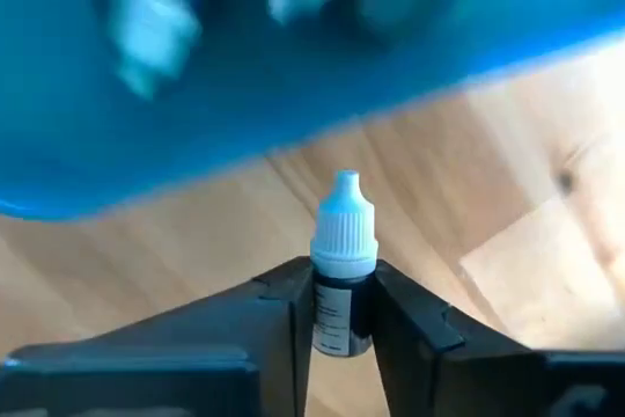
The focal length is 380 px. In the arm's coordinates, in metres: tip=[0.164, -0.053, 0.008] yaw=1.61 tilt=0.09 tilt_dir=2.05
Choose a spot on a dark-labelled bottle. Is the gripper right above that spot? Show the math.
Dark-labelled bottle: pixel (343, 278)
Going straight down, the gripper lands at: (344, 273)
Gap right in the image: about -0.004 m
Gap up in the image: about 0.007 m
Image right, in the arm's axes = (cos(yaw), sin(yaw)) = (cos(1.61), sin(1.61)) = (-0.039, 0.999)
Image up, in the arm's axes = (-sin(yaw), cos(yaw)) = (-0.999, -0.039)
Move = gap right * image right + gap up * image up = -0.004 * (-0.039, 0.999) + 0.007 * (-0.999, -0.039) = (-0.007, -0.004) m
Goal = tip + move = (0.164, -0.053) + (-0.007, -0.004) = (0.157, -0.057) m
Length of the move = sqrt((-0.007)^2 + (-0.004)^2) = 0.008 m
Lined up (within 0.02 m)? 0.008 < 0.02, so yes
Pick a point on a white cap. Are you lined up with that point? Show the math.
White cap: pixel (344, 220)
Going straight down, the gripper lands at: (344, 273)
Gap right in the image: about -0.003 m
Gap up in the image: about 0.021 m
Image right, in the arm's axes = (cos(yaw), sin(yaw)) = (cos(1.61), sin(1.61)) = (-0.039, 0.999)
Image up, in the arm's axes = (-sin(yaw), cos(yaw)) = (-0.999, -0.039)
Move = gap right * image right + gap up * image up = -0.003 * (-0.039, 0.999) + 0.021 * (-0.999, -0.039) = (-0.021, -0.004) m
Goal = tip + move = (0.164, -0.053) + (-0.021, -0.004) = (0.143, -0.057) m
Length of the move = sqrt((-0.021)^2 + (-0.004)^2) = 0.021 m
Lined up (within 0.02 m)? 0.021 >= 0.02, so no
